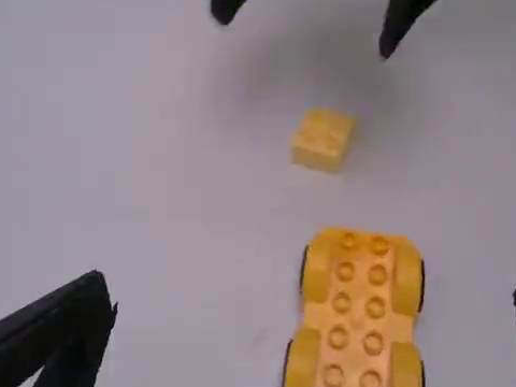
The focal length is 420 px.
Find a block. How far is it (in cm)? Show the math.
Location: (323, 140)
Opposite edges: (312, 168), (332, 109)
Apparent size = √((332 − 312)² + (168 − 109)²) = 62 px
Real size ≈ 4.2 cm
Depth = focal length × real size ÷ apparent size = 420 × 4.2 ÷ 62 = 28.5 cm
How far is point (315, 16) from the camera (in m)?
0.397
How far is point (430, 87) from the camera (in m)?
0.328
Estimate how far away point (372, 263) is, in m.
0.208
